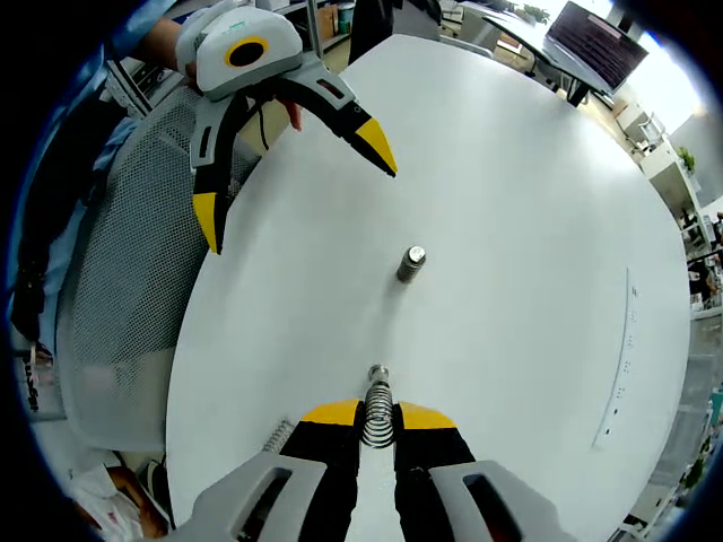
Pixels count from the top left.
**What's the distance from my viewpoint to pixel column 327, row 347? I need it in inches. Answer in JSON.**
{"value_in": 8.1}

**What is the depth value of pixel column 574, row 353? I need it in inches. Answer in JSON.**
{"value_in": 8.0}

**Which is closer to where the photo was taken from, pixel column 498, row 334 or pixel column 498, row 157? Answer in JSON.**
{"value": "pixel column 498, row 334"}

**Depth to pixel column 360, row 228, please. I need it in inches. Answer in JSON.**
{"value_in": 9.0}

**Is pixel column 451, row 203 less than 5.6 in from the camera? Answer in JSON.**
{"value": false}

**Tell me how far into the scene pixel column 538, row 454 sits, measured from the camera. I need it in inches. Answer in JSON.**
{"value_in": 7.1}

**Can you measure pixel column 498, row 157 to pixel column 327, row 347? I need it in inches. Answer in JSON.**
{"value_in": 12.1}

